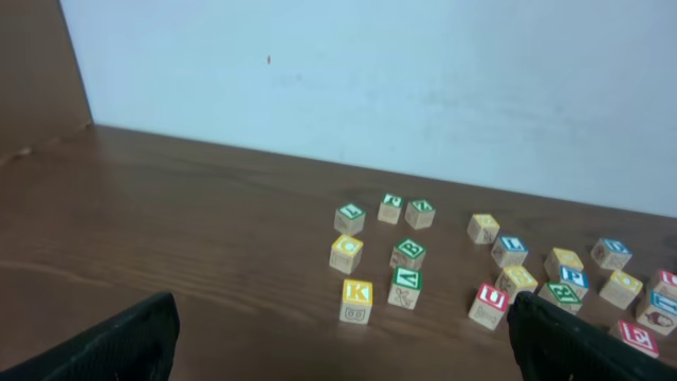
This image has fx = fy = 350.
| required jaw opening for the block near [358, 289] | 3.0 cm |
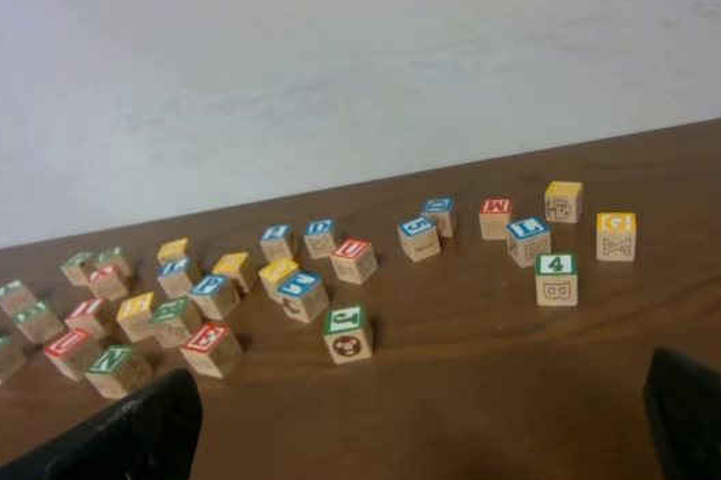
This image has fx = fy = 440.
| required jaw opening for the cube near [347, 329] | 3.3 cm |
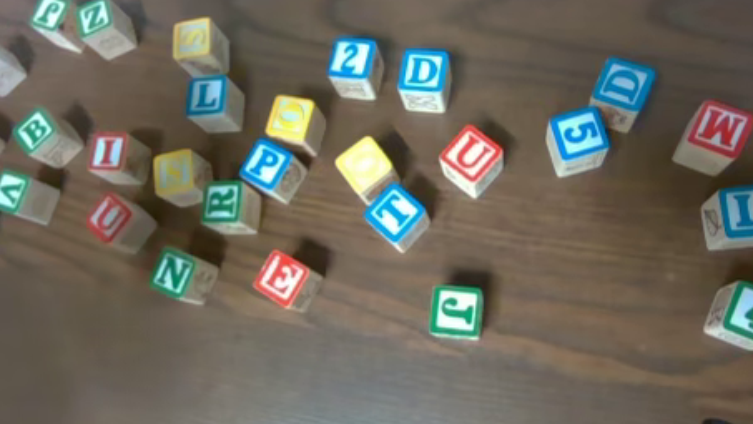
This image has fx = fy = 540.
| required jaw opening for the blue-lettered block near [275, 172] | 4.1 cm |
